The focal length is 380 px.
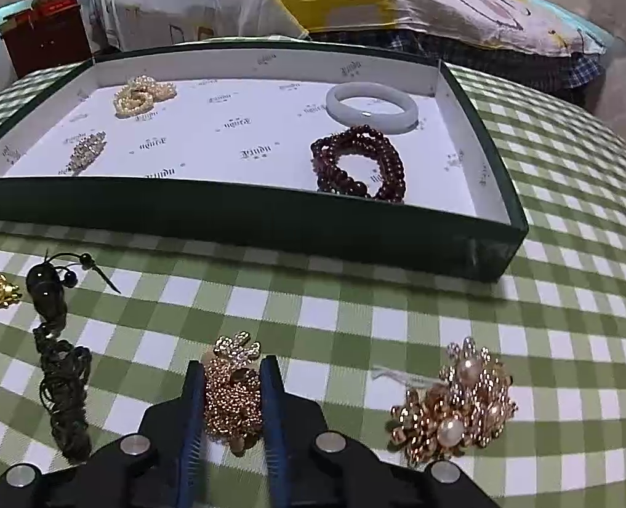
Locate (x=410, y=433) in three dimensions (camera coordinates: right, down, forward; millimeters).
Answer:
(34, 56, 110)

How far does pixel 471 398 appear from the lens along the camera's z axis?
4.37 inches

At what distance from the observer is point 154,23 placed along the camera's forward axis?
32.13 inches

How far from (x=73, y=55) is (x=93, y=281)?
212.2 cm

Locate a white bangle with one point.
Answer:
[372, 106]

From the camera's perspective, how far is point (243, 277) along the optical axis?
0.511 feet

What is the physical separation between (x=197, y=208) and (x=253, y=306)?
0.155 ft

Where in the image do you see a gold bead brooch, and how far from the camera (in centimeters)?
(233, 393), 11.7 centimeters

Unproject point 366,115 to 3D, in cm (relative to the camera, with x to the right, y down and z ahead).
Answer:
(3.8, -9.1, 23.7)

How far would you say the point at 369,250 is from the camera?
159 mm

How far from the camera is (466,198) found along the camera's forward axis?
20.1 centimetres

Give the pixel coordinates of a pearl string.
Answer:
(138, 95)

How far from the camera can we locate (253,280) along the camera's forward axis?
6.12 inches

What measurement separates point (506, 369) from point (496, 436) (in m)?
0.030

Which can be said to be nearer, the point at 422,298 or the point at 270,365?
the point at 270,365

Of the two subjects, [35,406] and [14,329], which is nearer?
[35,406]

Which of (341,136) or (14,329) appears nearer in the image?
(14,329)

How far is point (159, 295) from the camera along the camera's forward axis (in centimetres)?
14.6

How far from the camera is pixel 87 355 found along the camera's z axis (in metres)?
0.121

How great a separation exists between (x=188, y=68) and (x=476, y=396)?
0.329 m

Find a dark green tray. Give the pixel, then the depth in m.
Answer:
(218, 221), 0.158 m
